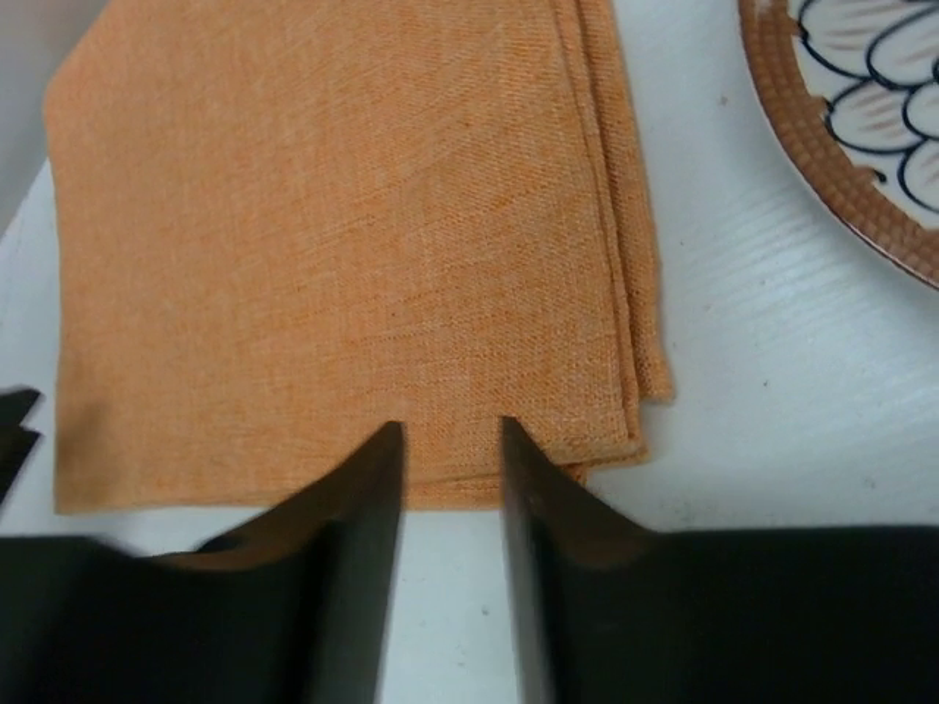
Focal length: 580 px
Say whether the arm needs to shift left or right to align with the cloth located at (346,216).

left

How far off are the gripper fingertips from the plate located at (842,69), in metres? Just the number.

0.13

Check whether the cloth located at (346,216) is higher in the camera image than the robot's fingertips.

yes

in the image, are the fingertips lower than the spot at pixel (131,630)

no

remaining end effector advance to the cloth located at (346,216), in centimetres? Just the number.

14

